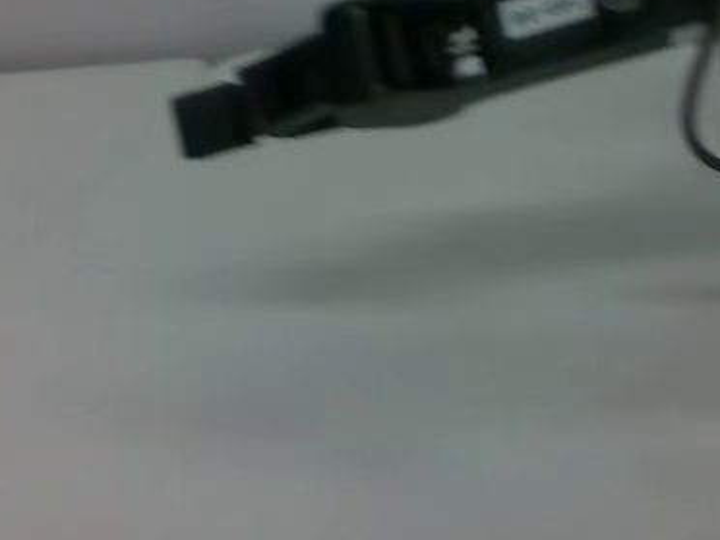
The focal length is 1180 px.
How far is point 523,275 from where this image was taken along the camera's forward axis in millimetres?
428

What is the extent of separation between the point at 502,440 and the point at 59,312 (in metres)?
0.214

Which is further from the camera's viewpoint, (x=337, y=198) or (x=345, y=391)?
(x=337, y=198)

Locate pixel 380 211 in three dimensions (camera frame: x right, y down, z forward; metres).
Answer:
(0.009, -0.024, 0.495)

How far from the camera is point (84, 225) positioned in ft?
1.810

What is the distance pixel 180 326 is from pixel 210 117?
13.3 cm

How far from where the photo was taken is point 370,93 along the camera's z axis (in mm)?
295

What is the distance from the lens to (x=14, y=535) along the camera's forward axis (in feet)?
1.211

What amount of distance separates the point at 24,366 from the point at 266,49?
328 millimetres

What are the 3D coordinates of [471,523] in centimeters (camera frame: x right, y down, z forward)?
(3.0, 6.9, 32.9)

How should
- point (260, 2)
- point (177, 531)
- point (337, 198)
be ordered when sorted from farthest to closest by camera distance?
point (260, 2) → point (337, 198) → point (177, 531)

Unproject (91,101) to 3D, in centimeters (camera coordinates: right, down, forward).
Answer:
(-16.0, -10.1, 69.6)

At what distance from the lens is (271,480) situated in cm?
36.3

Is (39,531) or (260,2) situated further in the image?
(260,2)

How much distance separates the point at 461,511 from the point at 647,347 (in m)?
0.087

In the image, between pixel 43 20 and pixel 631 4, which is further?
pixel 43 20

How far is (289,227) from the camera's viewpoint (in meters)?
0.502

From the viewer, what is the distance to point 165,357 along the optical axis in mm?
437

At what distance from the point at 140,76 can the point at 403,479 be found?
0.434m

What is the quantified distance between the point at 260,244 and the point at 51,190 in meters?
0.156

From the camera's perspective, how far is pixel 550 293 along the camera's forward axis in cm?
41.5

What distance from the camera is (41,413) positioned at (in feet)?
1.390

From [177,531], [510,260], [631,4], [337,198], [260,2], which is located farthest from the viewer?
[260,2]
